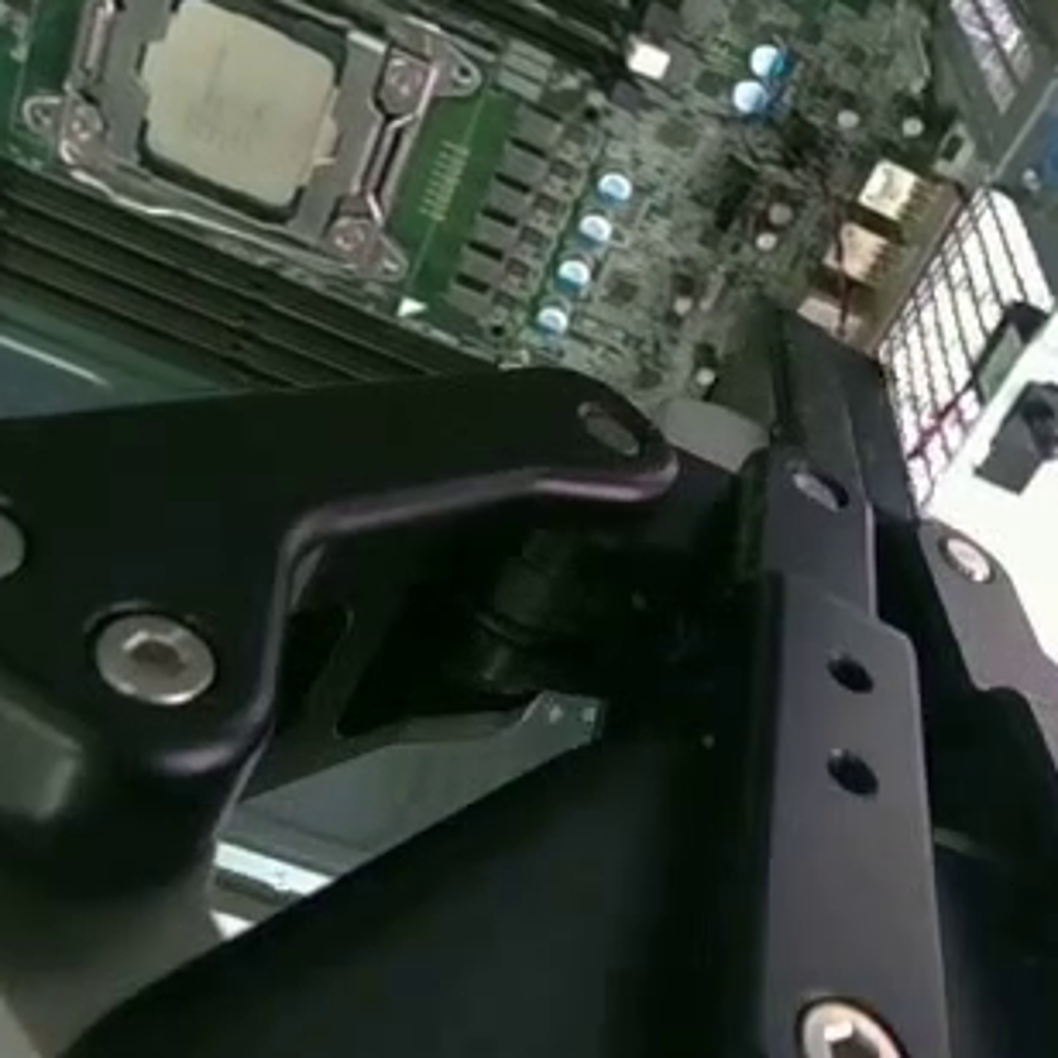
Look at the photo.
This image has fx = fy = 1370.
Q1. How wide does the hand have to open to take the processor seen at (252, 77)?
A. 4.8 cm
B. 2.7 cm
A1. A

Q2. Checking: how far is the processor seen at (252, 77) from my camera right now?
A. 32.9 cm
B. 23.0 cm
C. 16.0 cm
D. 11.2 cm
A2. A

